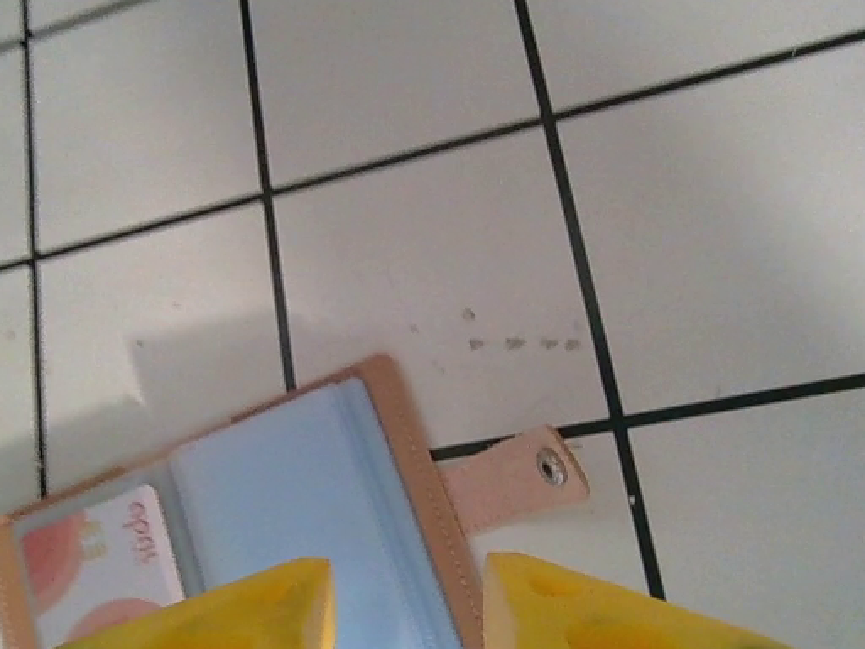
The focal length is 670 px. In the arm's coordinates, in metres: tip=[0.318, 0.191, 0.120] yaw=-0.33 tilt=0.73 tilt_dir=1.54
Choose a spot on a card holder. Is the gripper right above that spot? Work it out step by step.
Card holder: pixel (321, 470)
Going straight down, the gripper lands at: (500, 543)
Offset right in the image ≈ -0.053 m
Offset up in the image ≈ 0.022 m
Image right, in the arm's axes = (cos(yaw), sin(yaw)) = (cos(-0.33), sin(-0.33)) = (0.946, -0.324)
Image up, in the arm's axes = (-sin(yaw), cos(yaw)) = (0.324, 0.946)
Move = offset right × image right + offset up × image up = -0.053 × (0.946, -0.324) + 0.022 × (0.324, 0.946) = (-0.043, 0.038) m
New position = tip + move = (0.318, 0.191) + (-0.043, 0.038) = (0.275, 0.229) m
Distance to move = √((-0.043)² + 0.038²) = 0.057 m
Lined up (within 0.02 m)? 0.057 ≥ 0.02, so no
